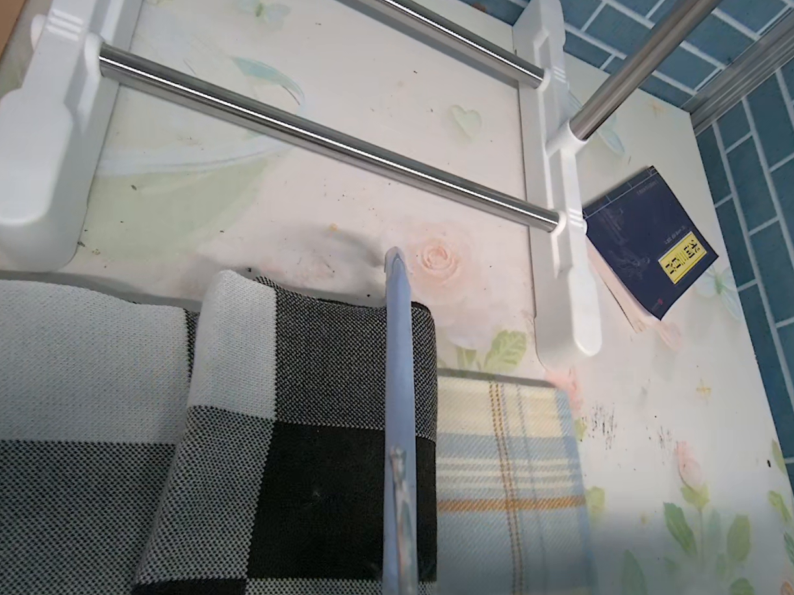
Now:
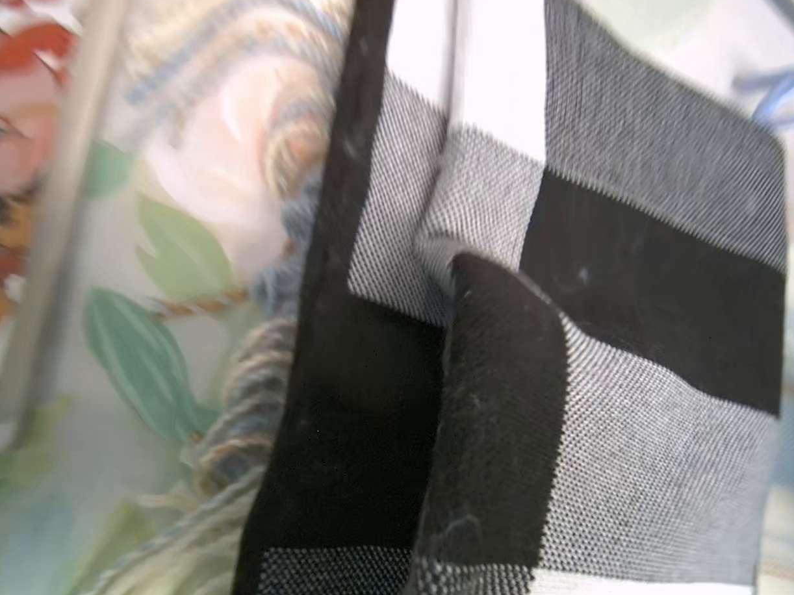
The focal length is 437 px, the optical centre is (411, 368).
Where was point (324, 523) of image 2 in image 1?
moved
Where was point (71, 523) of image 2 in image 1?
out of view
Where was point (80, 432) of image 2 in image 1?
out of view
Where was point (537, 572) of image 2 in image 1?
out of view
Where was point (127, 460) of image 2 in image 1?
out of view
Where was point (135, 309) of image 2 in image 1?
out of view
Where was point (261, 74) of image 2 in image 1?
out of view
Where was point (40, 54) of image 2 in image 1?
out of view
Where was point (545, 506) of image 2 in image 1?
out of view
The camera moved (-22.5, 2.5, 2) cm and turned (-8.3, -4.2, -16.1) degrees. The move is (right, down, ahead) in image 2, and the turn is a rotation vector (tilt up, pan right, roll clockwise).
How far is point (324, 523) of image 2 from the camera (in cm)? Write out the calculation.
Same point in image 1: it moved, so can't triangulate
Estimated depth ≈ 13.2 cm
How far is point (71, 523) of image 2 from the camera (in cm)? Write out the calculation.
Same point in image 1: out of view, so can't triangulate
Estimated depth ≈ 13.7 cm
